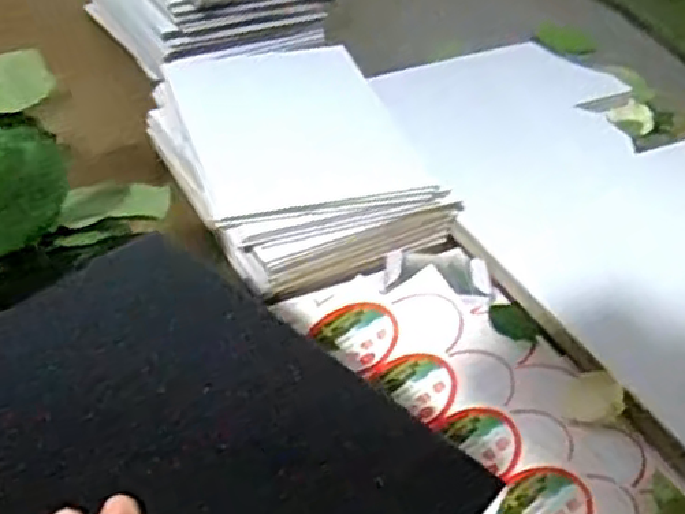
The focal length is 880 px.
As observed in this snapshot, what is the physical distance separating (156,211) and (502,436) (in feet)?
0.822

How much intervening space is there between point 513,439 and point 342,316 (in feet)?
0.455

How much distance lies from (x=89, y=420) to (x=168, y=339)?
4.9 centimetres

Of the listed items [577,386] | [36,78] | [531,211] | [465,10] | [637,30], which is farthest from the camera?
[465,10]

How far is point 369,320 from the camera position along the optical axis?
0.599 metres

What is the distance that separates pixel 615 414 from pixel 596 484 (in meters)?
0.052

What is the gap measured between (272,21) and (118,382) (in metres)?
0.473

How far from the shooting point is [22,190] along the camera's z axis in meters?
0.394

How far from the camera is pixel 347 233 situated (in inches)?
23.99

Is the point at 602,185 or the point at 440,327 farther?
the point at 602,185

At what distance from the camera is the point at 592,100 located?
809 mm

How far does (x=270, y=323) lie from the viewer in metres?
0.394

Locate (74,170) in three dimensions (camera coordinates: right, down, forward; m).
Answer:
(-0.218, -0.071, 0.707)

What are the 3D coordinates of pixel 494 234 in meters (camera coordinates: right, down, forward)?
(0.127, -0.019, 0.744)

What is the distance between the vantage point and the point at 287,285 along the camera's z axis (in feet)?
1.962

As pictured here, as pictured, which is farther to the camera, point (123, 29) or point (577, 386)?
point (123, 29)

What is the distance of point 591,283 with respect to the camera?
708mm

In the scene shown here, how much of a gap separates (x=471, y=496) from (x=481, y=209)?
16.98 inches

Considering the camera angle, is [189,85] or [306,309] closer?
[306,309]

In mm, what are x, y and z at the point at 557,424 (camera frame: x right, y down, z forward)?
(135, 105, 562)

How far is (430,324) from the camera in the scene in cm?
59.9

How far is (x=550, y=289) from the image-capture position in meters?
0.719

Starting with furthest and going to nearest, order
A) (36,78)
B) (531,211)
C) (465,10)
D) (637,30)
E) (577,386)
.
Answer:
(465,10)
(637,30)
(531,211)
(577,386)
(36,78)
